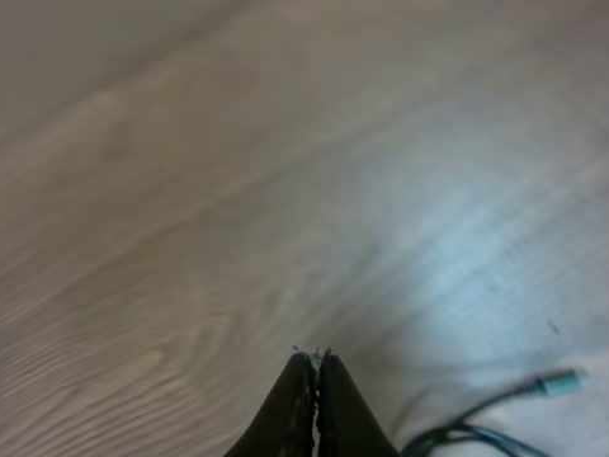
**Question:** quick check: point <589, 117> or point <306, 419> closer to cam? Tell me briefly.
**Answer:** I'd say point <306, 419>.

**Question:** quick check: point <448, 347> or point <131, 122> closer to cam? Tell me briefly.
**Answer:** I'd say point <448, 347>.

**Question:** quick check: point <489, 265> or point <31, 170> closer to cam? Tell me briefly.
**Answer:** I'd say point <489, 265>.

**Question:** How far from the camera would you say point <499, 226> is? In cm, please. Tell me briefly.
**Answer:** Close to 27.8 cm.

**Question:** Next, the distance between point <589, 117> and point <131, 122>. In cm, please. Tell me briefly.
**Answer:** ~37.1 cm

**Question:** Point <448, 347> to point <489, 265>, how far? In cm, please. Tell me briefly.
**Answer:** Around 6.1 cm.

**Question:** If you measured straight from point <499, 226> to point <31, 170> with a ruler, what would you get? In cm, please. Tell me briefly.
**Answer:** Just about 41.3 cm.

